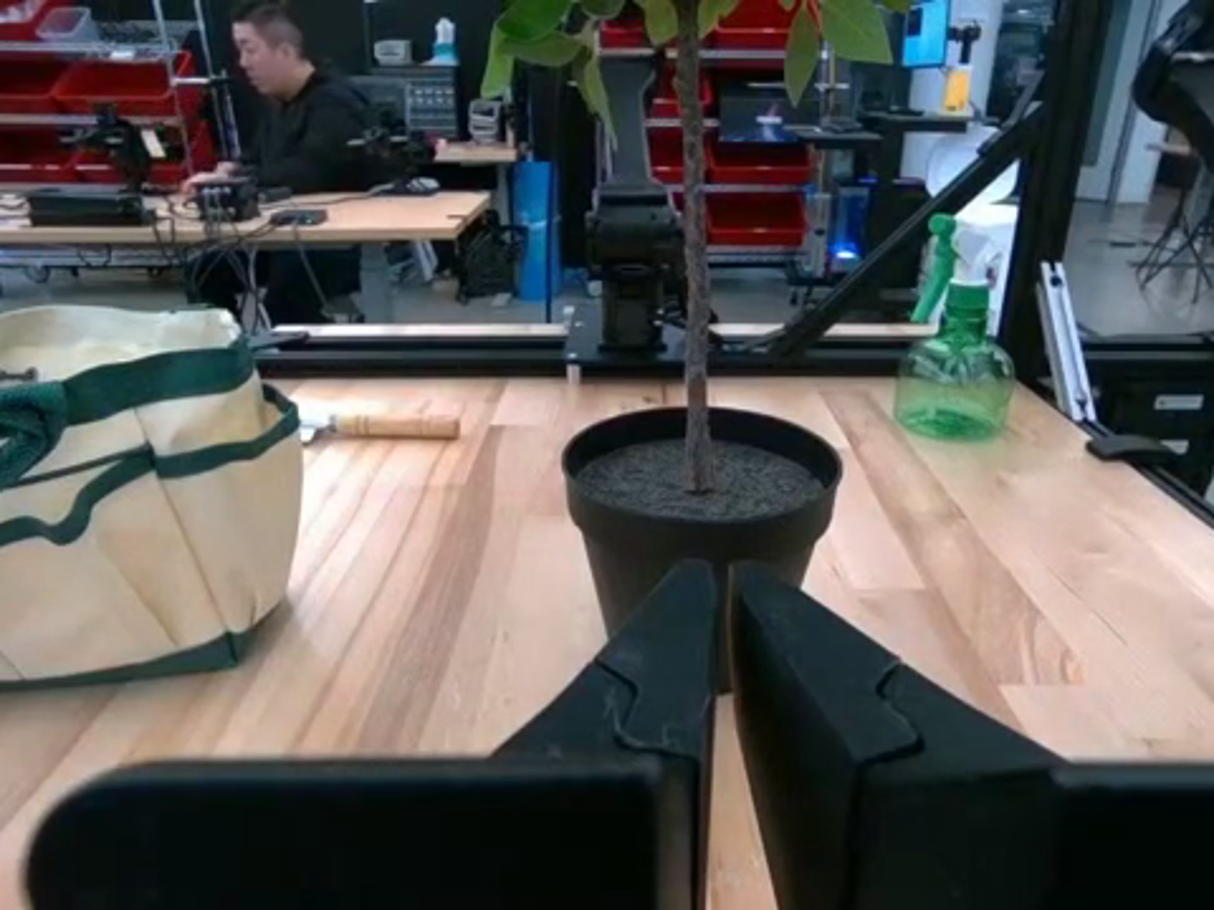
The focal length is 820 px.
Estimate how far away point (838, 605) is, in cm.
42.7
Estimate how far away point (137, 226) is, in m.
1.92
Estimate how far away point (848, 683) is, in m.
0.07
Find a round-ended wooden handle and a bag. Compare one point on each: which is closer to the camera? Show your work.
Round-ended wooden handle: at (357, 425), depth ~ 62.7 cm
Bag: at (67, 438), depth ~ 31.5 cm
Depths: 31.5 < 62.7
Closer: bag
